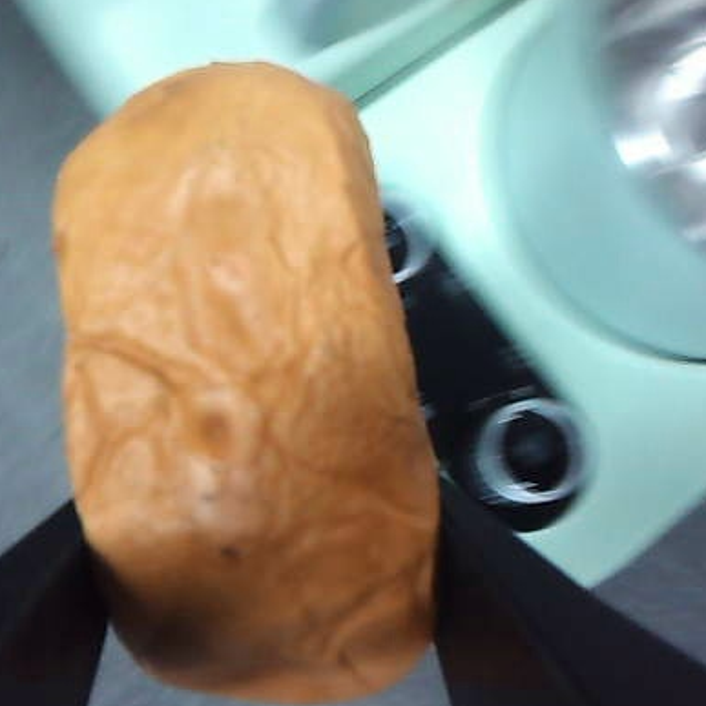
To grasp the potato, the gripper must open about 4.6 cm.
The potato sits 10.0 cm from the camera.
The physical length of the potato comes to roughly 8.6 cm.
